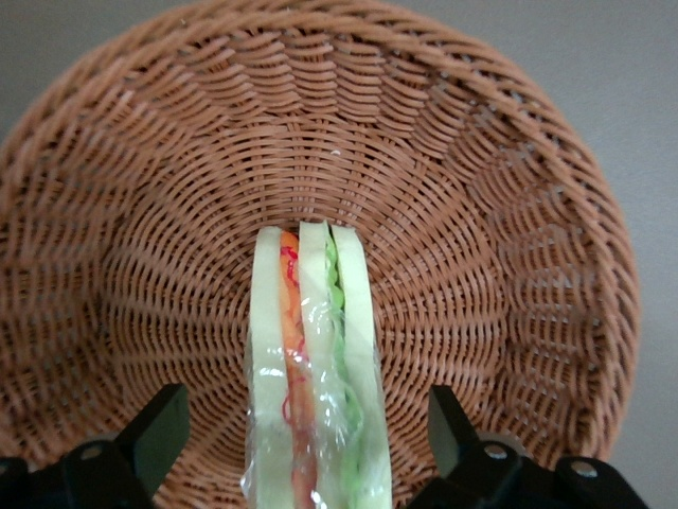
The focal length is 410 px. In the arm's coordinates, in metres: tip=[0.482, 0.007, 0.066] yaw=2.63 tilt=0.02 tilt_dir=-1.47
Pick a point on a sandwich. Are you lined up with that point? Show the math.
Sandwich: at (313, 361)
Going straight down, the gripper lands at: (311, 391)
Offset right in the image ≈ 0.001 m
Offset up in the image ≈ 0.016 m
Image right, in the arm's axes = (cos(yaw), sin(yaw)) = (cos(2.63), sin(2.63)) = (-0.872, 0.490)
Image up, in the arm's axes = (-sin(yaw), cos(yaw)) = (-0.490, -0.872)
Move = offset right · image right + offset up · image up = 0.001 · (-0.872, 0.490) + 0.016 · (-0.490, -0.872) = (-0.009, -0.013) m
Target = tip + move = (0.482, 0.007) + (-0.009, -0.013) = (0.473, -0.006) m
Length of the move = √((-0.009)² + (-0.013)²) = 0.016 m
Lined up (within 0.02 m)? 0.016 < 0.02, so yes
